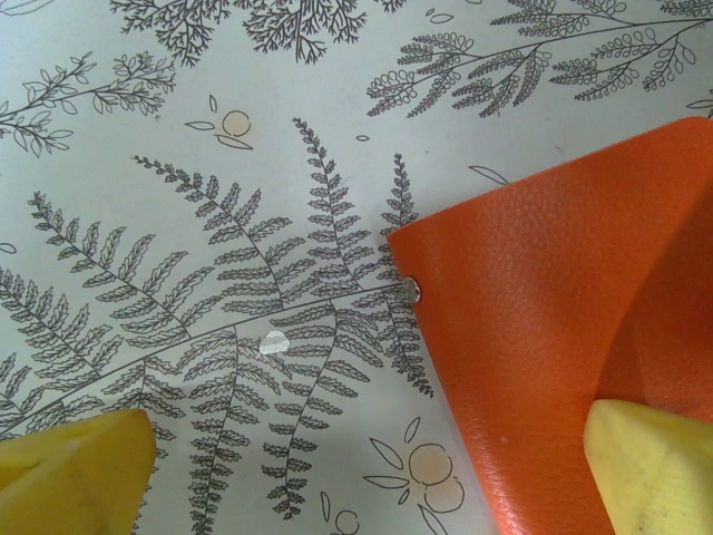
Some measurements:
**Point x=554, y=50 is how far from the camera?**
0.115 metres

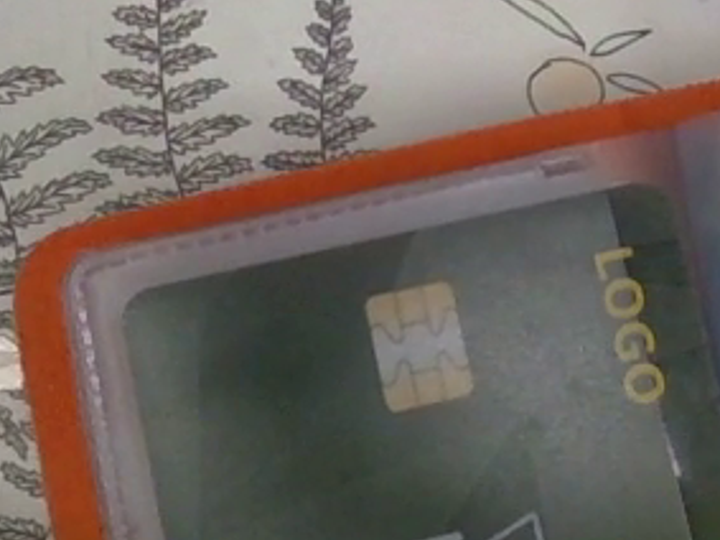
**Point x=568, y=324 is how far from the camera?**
0.096 metres

